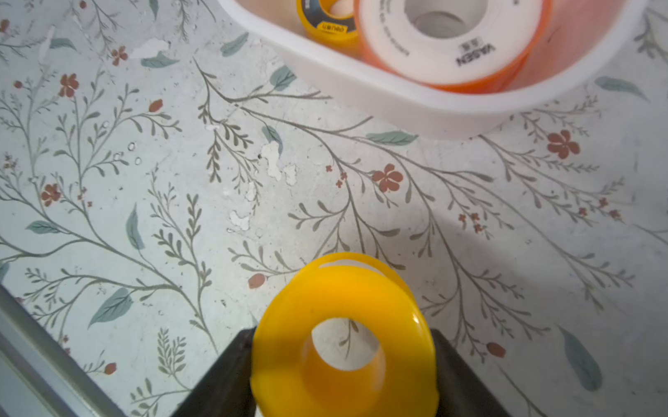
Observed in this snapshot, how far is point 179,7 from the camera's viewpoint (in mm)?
198

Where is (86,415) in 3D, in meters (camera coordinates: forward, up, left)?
(0.176, -0.115, 0.148)

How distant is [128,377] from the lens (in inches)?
6.84

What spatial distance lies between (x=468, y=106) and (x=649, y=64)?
5.16 inches

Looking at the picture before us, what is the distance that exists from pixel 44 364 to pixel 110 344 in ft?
0.161

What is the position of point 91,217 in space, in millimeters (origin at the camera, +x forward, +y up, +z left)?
(192, -5, 165)

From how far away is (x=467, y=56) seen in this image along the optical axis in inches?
3.89

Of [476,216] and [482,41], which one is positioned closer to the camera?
[482,41]

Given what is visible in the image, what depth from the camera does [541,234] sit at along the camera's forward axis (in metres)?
0.138

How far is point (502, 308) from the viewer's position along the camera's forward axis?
0.456 ft

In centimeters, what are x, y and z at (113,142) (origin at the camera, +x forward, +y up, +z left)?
(19.4, 4.4, 15.4)

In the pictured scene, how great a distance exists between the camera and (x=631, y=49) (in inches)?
5.29

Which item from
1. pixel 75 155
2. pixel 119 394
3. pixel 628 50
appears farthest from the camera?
pixel 75 155

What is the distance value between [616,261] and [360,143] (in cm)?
13.6

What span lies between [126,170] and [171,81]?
65 mm

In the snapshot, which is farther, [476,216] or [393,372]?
[476,216]

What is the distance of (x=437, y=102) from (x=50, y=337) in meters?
0.263

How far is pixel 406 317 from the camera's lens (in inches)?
3.31

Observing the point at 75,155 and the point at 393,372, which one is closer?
the point at 393,372

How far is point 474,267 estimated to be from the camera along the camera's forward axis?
143 mm

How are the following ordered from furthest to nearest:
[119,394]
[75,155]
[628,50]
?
[75,155]
[119,394]
[628,50]

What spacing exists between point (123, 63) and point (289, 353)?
23.0cm

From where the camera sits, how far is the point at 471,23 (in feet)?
0.367
